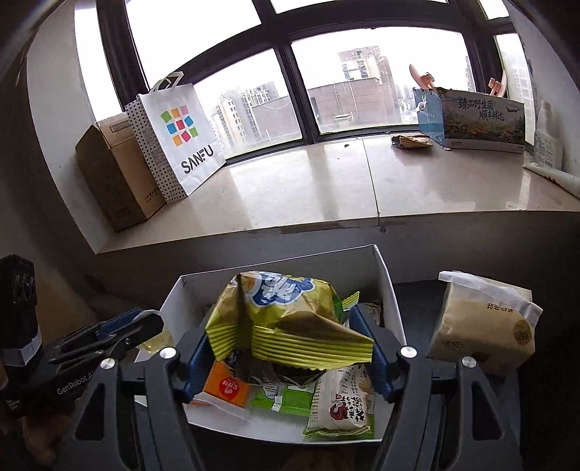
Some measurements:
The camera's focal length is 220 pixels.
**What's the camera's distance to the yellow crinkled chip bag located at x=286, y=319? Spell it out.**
ninety-six millimetres

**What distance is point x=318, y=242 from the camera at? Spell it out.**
three hundred twenty-one millimetres

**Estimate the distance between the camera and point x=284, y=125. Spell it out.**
seven hundred fifty-eight millimetres

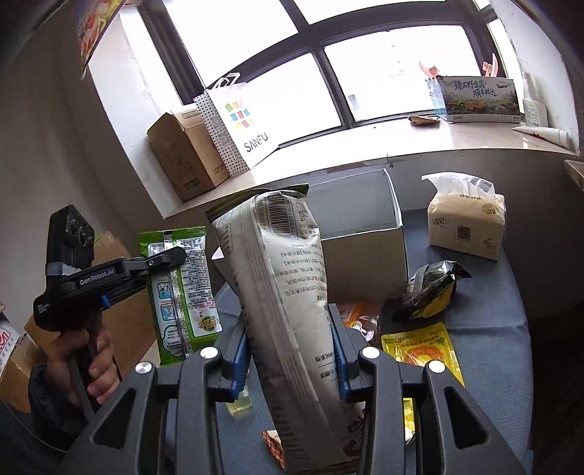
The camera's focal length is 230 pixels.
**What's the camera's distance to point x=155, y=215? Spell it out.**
nine hundred seventeen millimetres

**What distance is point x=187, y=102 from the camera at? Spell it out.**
nine hundred eighty-four millimetres

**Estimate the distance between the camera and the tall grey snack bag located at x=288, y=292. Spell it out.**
ninety-six millimetres

